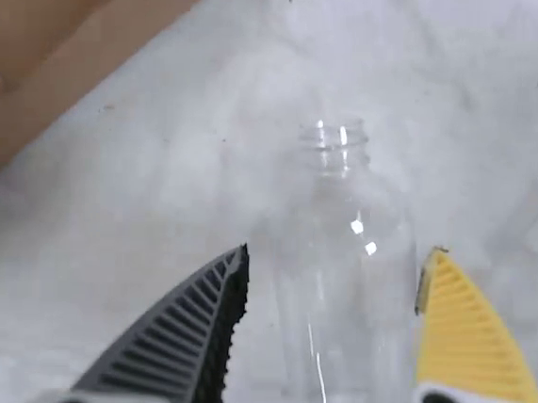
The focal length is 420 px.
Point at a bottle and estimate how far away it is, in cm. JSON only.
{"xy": [344, 267], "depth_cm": 14.9}
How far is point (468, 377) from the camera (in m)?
0.081
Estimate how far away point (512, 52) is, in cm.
13.4
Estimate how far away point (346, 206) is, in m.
0.146
